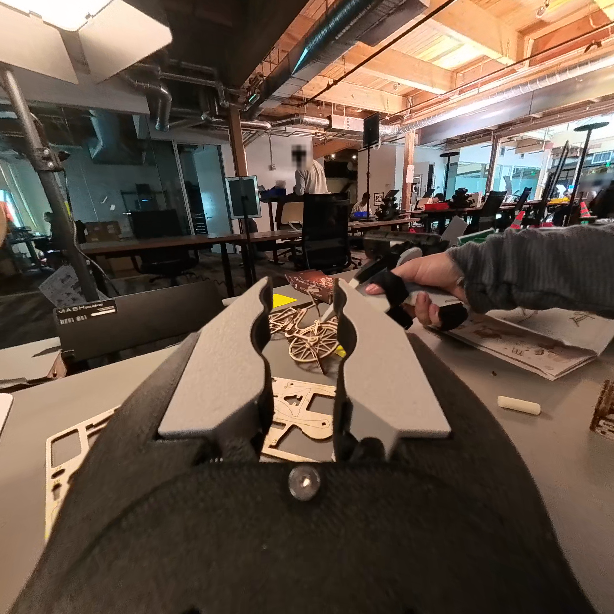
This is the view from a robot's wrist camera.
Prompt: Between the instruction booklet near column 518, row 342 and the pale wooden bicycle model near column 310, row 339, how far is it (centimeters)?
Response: 25.5

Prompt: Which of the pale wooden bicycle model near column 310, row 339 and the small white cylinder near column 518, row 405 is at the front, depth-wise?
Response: small white cylinder

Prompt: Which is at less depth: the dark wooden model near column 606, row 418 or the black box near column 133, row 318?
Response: dark wooden model

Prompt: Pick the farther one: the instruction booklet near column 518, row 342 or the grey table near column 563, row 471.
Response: instruction booklet

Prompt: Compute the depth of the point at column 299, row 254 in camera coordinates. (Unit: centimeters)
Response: 239.9

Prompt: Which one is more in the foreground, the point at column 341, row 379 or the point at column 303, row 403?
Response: point at column 341, row 379

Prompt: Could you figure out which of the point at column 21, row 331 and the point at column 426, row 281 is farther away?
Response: point at column 21, row 331

